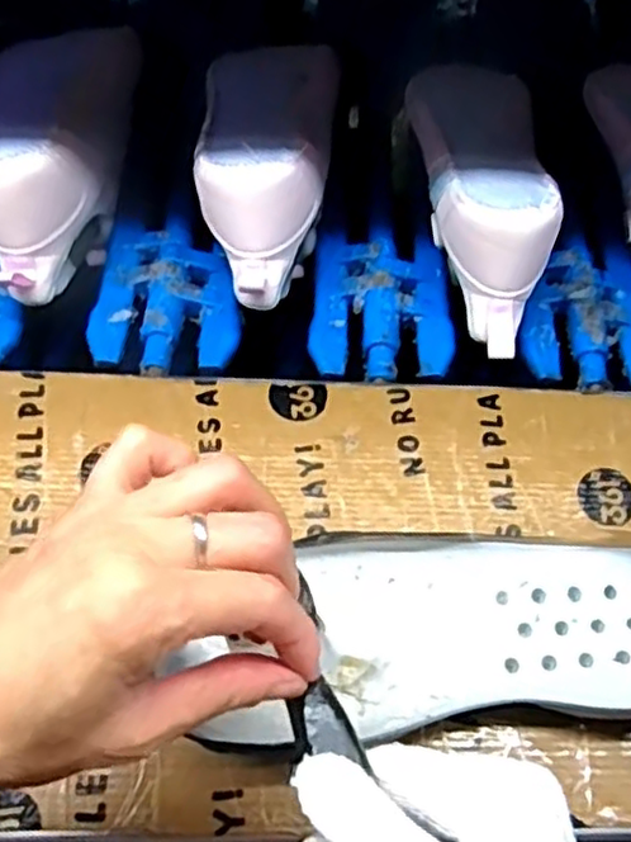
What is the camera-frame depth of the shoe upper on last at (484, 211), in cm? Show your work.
Edges: (445, 66), (511, 359)
Actual size parallel to the image plane ~ 20.2 cm
Size in the image = sqrt((511 - 445)**2 + (359 - 66)**2) = 300 px
Focal length ~ 810 px
Distance = focal length * actual size / size in the image = 810 * 20.2 / 300 = 54.5 cm
